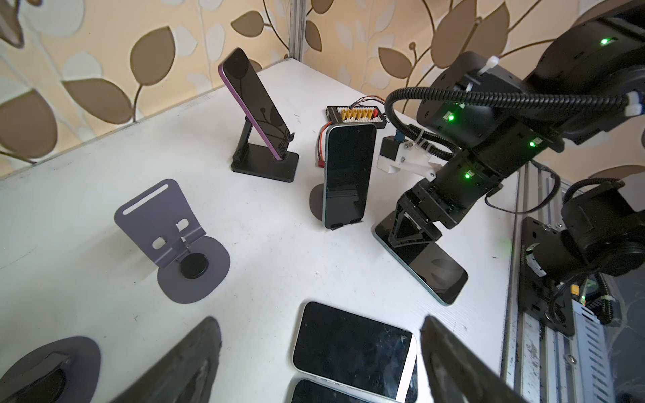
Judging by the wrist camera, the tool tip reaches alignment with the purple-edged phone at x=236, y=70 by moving up.
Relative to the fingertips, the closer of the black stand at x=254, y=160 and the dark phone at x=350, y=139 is the dark phone.
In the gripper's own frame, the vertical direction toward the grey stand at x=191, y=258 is down.
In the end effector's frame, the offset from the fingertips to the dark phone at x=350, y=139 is 0.040 meters to the right, 0.025 meters up and 0.229 meters forward.
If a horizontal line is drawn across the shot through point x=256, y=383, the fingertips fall above it.
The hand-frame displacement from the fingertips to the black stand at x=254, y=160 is 0.122 meters to the left, 0.037 meters down and 0.349 meters forward.
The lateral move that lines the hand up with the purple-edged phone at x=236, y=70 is 0.111 meters to the left.
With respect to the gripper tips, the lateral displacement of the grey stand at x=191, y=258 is 0.172 meters to the left.
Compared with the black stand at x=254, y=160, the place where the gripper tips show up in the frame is lower.
